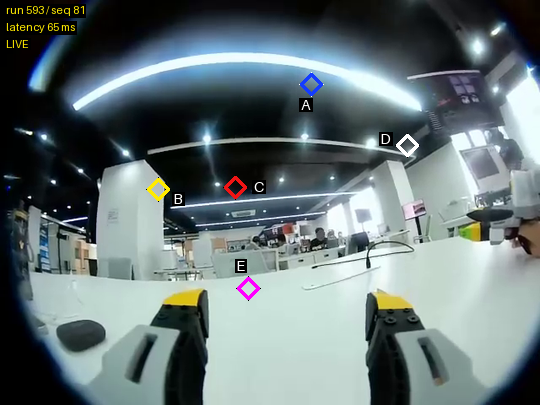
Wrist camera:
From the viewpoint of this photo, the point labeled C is 484 centimetres away.
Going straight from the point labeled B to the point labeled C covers 234 centimetres.
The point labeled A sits 202 centimetres from the camera.
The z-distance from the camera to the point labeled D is 355 centimetres.
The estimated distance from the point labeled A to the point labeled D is 320 centimetres.
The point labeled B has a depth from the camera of 277 centimetres.
